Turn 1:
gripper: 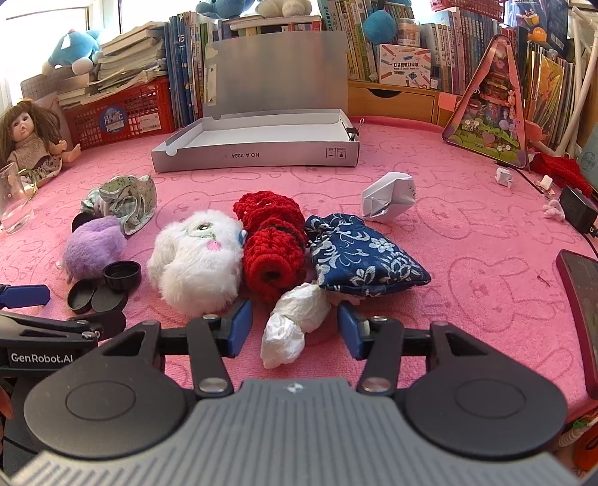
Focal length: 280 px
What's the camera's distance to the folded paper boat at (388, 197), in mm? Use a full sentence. Relative to the camera, the folded paper boat at (388, 197) sits at a depth of 239mm.
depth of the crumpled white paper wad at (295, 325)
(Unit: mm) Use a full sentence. The estimated depth of the crumpled white paper wad at (295, 325) from the camera is 147mm.
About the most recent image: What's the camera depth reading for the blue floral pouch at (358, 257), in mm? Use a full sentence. The distance between the lens and the blue floral pouch at (358, 257) is 166mm.
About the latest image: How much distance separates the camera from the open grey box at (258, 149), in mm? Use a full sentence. The camera sees the open grey box at (258, 149) at a depth of 352mm.
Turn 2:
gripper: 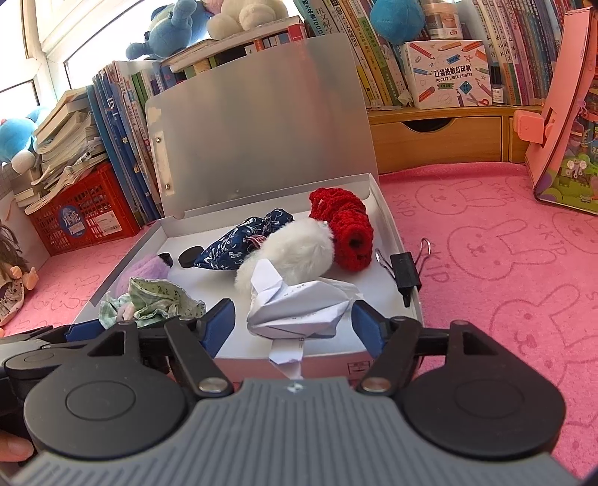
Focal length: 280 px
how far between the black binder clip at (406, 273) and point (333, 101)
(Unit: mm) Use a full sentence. Going straight from the black binder clip at (406, 273) to point (333, 101) covers 239mm.
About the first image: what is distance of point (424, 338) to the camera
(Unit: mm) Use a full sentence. The distance from the camera to point (424, 338) is 83mm.
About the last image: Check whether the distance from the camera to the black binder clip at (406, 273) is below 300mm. Yes
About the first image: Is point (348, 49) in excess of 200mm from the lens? Yes
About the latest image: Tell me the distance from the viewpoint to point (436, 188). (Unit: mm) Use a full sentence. The estimated depth of point (436, 188) from the camera is 315mm.
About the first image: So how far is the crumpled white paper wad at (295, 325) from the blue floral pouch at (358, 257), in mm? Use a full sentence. The 3D distance between the crumpled white paper wad at (295, 325) and the blue floral pouch at (358, 257) comes to 56mm.
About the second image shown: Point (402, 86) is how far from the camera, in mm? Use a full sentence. The image puts point (402, 86) at a depth of 350mm.
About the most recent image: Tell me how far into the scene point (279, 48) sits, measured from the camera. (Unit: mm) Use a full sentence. The image puts point (279, 48) at a depth of 299mm.
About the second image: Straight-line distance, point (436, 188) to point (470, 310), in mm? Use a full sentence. A string stretched from point (436, 188) to point (470, 310) would measure 195mm.
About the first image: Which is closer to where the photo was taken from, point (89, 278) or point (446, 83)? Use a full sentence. Looking at point (89, 278) and point (446, 83), the camera sits closer to point (89, 278).
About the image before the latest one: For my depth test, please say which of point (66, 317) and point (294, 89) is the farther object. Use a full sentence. As for point (66, 317) and point (294, 89), the farther away is point (294, 89).
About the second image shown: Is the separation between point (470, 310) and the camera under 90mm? No
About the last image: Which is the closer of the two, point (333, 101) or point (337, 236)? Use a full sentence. Looking at point (333, 101) and point (337, 236), what sits nearer the lens is point (337, 236).
